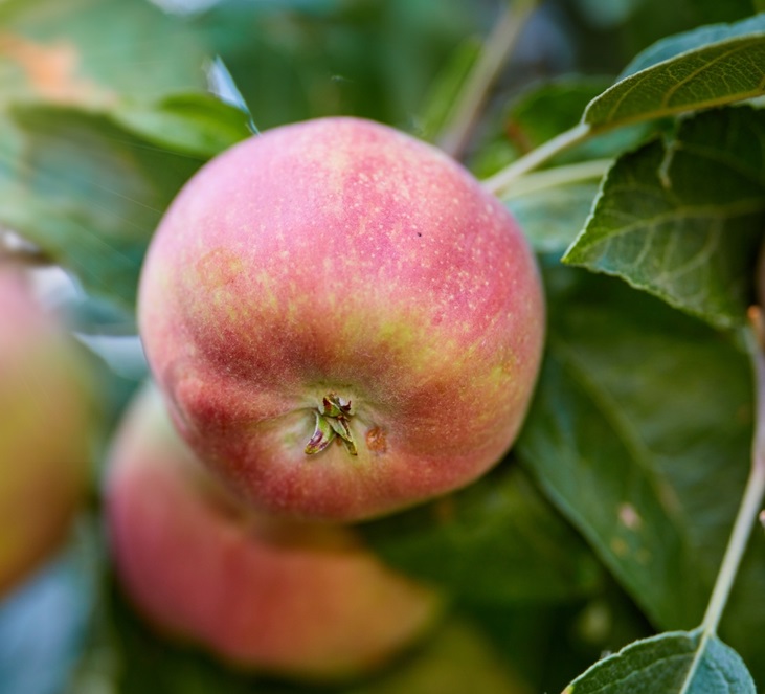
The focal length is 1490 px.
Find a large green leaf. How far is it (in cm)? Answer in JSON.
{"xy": [643, 439], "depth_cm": 32.2}
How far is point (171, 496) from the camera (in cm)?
36.2
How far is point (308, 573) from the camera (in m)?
0.36
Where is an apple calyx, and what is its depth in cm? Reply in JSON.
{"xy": [332, 425], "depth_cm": 25.2}
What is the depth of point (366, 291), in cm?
23.9
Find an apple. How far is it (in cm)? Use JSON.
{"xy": [342, 321], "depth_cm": 24.0}
